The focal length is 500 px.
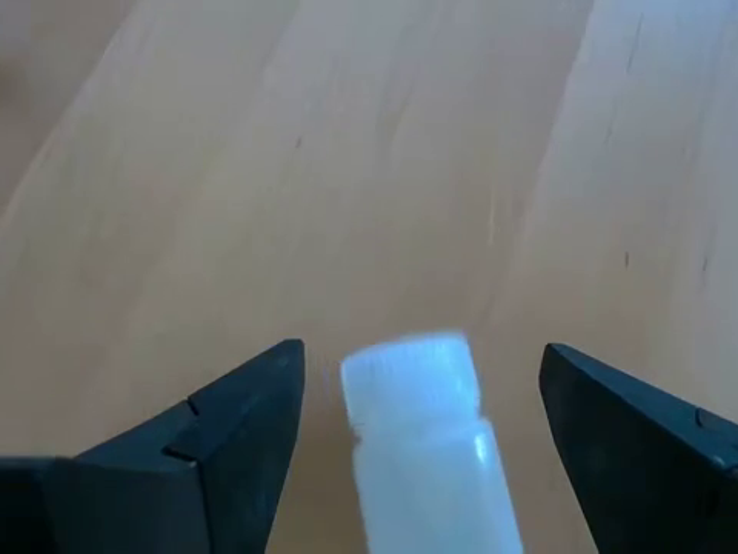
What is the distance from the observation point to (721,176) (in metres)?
0.157

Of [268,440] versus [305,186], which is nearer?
[268,440]

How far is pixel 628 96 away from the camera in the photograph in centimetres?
16.3

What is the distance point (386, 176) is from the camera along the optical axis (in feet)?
0.497

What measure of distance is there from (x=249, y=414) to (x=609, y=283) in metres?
0.116

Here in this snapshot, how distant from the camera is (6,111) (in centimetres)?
15.1

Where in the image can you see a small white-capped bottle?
(415, 403)

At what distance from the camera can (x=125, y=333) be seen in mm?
136

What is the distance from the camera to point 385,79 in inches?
6.30

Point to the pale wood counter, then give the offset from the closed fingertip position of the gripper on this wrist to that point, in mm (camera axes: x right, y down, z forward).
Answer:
(191, 183), offset (-65, -48, 39)

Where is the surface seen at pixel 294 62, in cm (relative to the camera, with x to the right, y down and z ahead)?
(-2.4, -6.9, 16.0)

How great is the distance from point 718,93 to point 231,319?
0.576 ft

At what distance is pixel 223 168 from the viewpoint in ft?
0.490

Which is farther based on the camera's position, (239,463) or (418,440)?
(418,440)

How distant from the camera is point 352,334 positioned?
0.139 meters

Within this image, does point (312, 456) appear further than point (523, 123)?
No

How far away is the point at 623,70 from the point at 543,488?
0.137 meters

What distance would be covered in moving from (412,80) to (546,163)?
5.0cm

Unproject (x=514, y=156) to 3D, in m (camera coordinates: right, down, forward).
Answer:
(0.046, -0.038, 0.155)
